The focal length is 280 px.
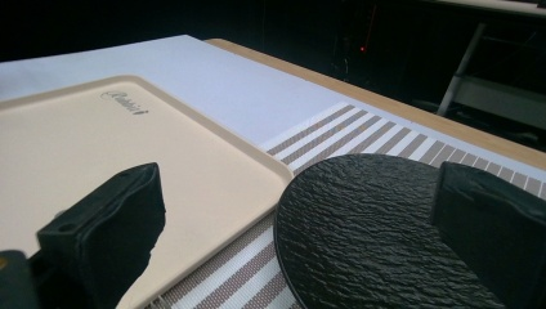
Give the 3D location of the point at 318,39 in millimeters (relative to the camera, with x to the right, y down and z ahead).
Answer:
(280, -698, 1693)

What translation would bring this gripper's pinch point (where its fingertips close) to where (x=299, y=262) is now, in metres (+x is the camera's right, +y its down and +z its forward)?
(0.010, 0.069, 0.083)

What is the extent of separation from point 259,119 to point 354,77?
64.08 inches

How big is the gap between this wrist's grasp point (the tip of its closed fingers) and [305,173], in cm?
15.6

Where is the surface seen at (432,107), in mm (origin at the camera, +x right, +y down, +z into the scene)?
(952, -279, 1663)

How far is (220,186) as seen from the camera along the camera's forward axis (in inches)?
10.90

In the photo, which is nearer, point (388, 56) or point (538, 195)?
point (538, 195)

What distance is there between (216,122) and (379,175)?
0.199 m

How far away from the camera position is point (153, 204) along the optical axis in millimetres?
80

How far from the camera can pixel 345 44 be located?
173.4 centimetres

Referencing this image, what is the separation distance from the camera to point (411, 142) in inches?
14.45

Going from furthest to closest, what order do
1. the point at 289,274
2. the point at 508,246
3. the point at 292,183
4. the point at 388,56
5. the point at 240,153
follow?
the point at 388,56, the point at 240,153, the point at 292,183, the point at 289,274, the point at 508,246

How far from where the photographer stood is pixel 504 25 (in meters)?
0.912

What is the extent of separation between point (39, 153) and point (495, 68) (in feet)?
5.736

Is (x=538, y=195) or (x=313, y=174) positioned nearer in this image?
(x=313, y=174)

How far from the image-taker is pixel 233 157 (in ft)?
1.034

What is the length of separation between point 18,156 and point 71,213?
32.5 centimetres

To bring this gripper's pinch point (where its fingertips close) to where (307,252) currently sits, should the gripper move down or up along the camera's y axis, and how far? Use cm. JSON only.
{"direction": "down", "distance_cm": 6.6}

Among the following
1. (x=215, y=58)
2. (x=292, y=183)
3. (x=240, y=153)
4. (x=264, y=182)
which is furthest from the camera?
(x=215, y=58)

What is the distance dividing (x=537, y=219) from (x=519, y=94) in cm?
161.6

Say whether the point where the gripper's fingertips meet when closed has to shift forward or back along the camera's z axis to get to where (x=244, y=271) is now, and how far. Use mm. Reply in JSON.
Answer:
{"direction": "forward", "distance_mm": 96}

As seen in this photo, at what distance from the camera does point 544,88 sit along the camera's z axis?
1.240 meters

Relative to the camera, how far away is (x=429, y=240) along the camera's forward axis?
229 mm

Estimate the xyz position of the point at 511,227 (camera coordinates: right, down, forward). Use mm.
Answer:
(54, 16, 62)

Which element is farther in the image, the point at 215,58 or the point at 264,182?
the point at 215,58

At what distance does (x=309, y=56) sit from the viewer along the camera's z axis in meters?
1.748

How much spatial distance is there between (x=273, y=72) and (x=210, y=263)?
1.351 ft
